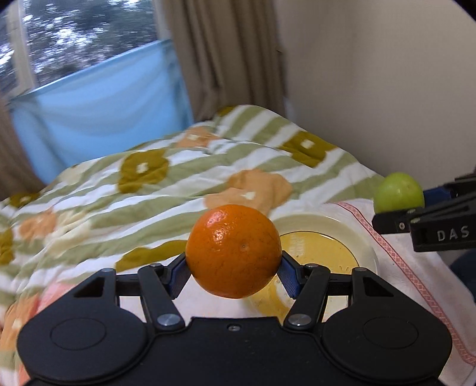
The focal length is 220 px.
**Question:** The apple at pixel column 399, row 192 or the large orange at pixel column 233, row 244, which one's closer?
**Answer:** That's the large orange.

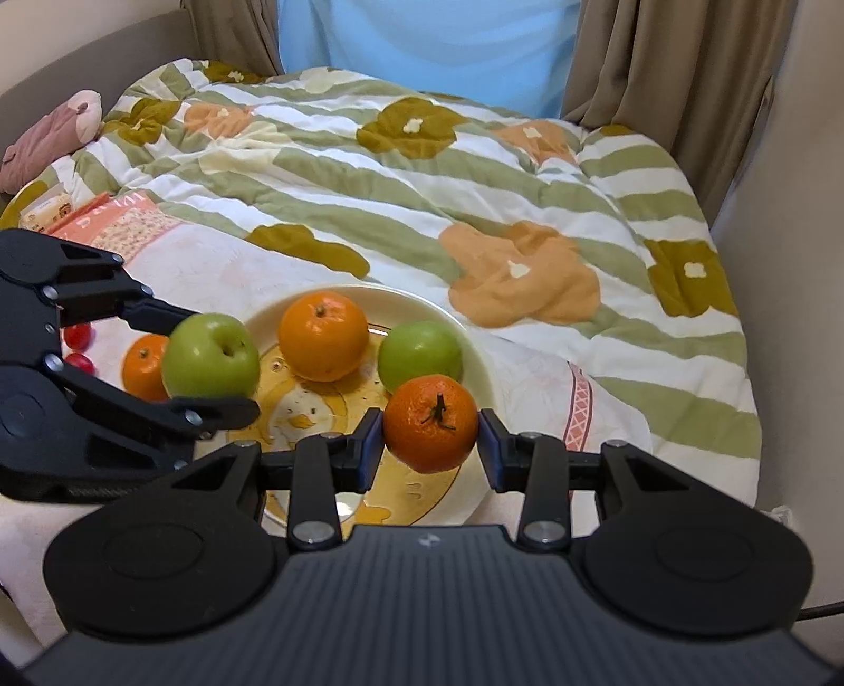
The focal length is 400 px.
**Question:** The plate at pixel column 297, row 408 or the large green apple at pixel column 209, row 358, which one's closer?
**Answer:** That's the large green apple.

